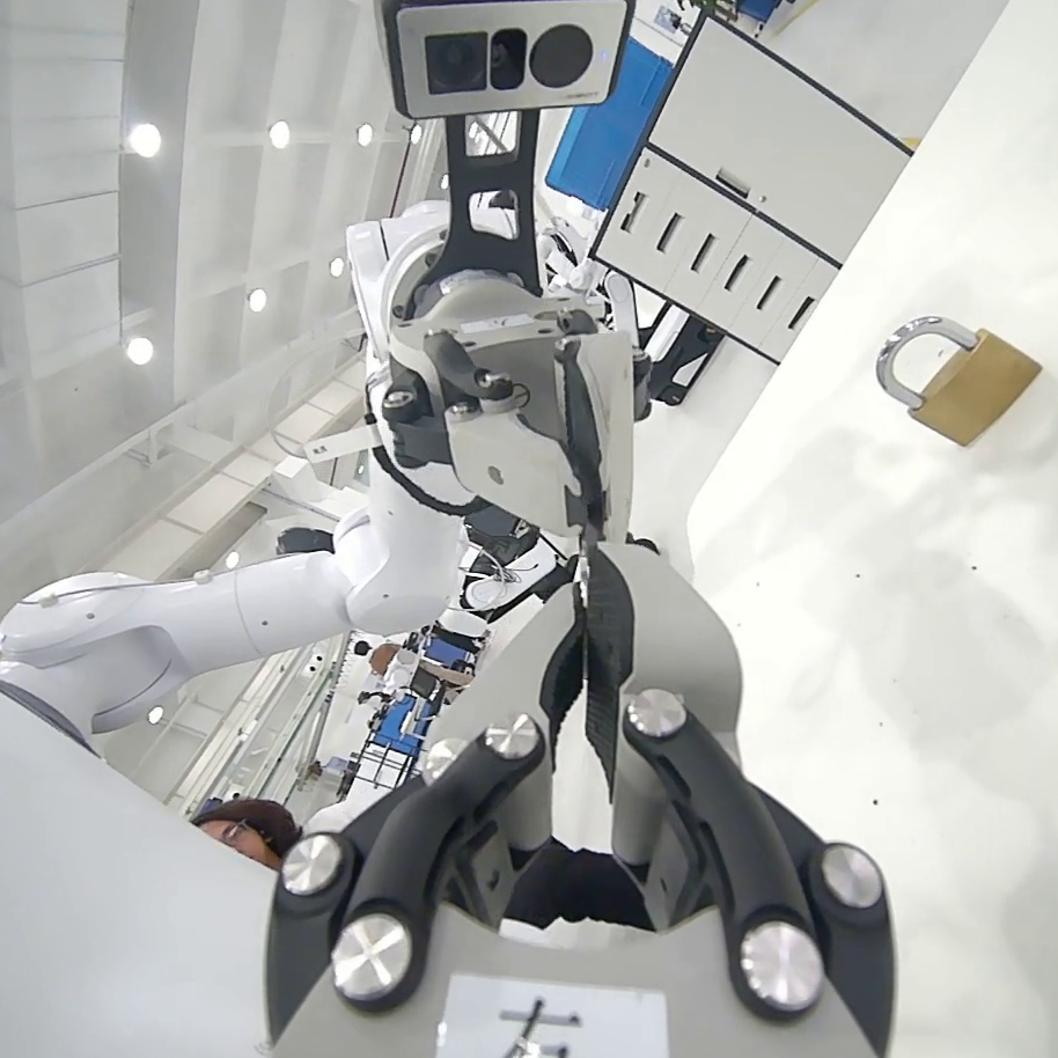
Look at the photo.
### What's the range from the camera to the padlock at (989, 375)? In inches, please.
9 in

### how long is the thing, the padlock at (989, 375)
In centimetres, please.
6 cm

